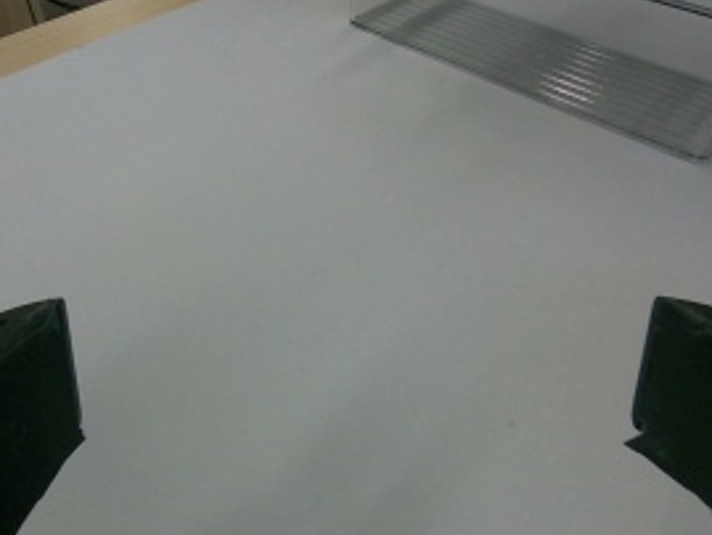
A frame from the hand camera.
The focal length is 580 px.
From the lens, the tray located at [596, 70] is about 39.1 cm away.
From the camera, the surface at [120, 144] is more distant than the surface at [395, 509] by 12.0 cm.
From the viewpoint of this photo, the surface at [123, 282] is 24.4 cm away.
